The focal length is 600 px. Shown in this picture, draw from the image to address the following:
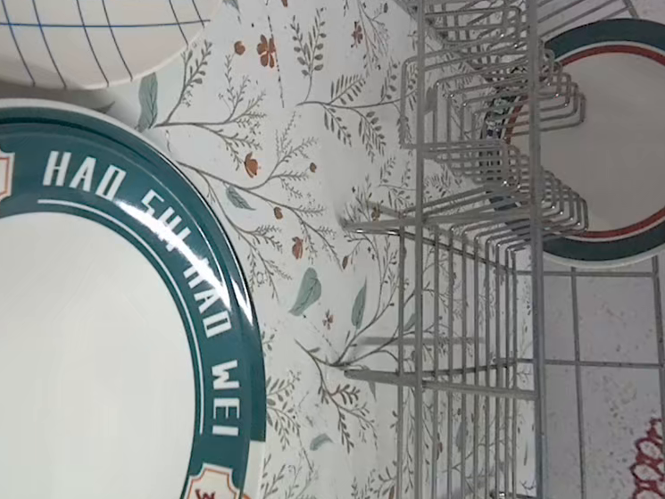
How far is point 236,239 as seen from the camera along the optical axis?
0.287 metres

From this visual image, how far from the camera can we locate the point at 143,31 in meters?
0.226

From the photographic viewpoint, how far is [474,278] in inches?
20.41

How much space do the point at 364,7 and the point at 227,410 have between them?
0.280 metres

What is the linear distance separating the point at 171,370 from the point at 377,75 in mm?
266

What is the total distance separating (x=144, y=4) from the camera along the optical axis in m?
0.229

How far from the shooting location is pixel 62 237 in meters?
0.184

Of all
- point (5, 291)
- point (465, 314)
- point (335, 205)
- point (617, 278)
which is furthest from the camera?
point (617, 278)

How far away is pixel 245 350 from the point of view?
0.245m

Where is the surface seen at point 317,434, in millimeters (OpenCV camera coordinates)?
(-12, 96, 344)

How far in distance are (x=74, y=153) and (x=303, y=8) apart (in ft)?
0.686

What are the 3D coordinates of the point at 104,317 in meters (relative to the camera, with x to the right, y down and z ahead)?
(-0.083, 0.023, 0.206)

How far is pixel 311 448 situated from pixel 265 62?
7.79 inches

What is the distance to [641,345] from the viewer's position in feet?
2.386

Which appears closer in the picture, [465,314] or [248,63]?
[248,63]

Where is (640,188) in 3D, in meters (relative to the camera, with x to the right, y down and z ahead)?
(0.221, -0.044, 0.513)

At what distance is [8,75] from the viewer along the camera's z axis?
17.0cm

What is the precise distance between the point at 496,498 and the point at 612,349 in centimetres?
25.5

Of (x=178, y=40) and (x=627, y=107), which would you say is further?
(x=627, y=107)

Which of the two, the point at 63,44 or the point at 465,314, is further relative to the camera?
the point at 465,314

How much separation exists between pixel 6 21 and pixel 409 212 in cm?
32.5

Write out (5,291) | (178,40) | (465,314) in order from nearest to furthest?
1. (5,291)
2. (178,40)
3. (465,314)

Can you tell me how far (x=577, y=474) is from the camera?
75.0 cm
